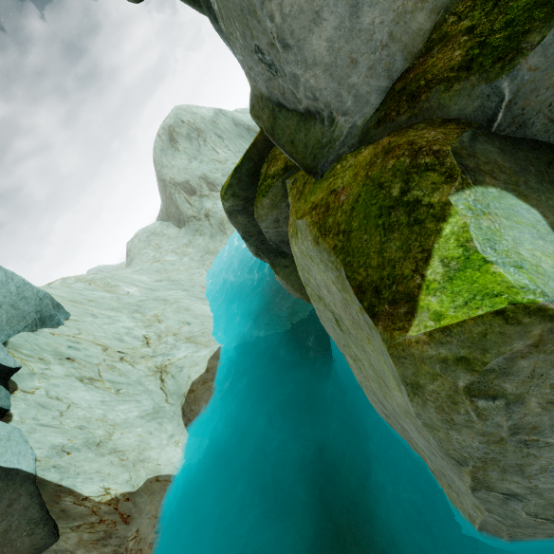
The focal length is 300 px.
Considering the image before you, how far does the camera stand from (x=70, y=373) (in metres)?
15.1

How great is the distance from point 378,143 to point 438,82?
84 cm

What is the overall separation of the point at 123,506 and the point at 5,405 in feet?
22.6

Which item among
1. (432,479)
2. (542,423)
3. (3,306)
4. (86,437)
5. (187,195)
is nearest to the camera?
(542,423)

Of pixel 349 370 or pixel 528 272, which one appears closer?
pixel 528 272

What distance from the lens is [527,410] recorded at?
2766 millimetres

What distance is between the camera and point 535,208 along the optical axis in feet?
9.78

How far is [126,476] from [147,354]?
21.2ft

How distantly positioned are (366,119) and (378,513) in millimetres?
11564

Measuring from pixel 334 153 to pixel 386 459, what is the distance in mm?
9372

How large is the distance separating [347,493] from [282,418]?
4.08 metres

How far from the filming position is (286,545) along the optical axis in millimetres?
11088

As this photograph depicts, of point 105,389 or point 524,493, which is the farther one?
point 105,389

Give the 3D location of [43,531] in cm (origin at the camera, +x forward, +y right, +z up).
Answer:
(1065, -855, -931)

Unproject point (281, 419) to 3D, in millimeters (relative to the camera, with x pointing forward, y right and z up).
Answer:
(14295, 188, -6817)

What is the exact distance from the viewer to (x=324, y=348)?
1849 cm

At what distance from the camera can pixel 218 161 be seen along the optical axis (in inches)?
1478

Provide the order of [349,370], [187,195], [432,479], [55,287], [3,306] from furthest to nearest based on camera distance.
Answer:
[187,195], [55,287], [3,306], [349,370], [432,479]

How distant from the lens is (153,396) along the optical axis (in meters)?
16.0

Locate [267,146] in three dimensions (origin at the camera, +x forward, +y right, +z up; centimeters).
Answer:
(881, -27, 373)

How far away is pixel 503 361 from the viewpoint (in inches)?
100

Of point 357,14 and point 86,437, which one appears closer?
point 357,14

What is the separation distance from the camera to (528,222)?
288 centimetres
